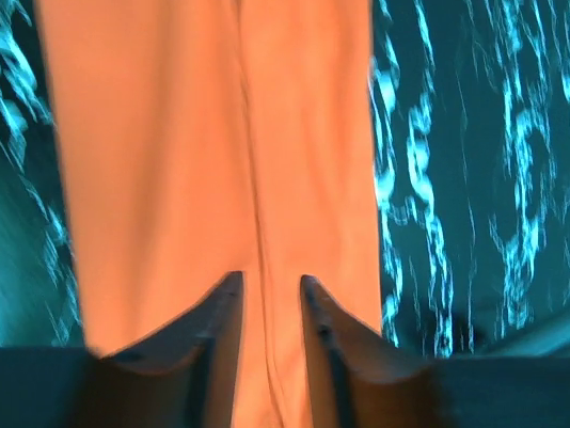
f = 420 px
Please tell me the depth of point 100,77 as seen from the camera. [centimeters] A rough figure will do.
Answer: Somewhere near 22 cm.
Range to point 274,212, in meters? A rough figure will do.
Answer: It's 0.28 m away.
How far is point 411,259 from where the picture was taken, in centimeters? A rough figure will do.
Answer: It's roughly 36 cm from the lens.
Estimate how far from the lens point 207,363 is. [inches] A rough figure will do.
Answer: It's 3 in away.
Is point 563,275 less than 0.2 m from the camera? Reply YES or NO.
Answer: NO
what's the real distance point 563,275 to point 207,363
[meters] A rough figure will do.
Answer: My estimate is 0.52 m.
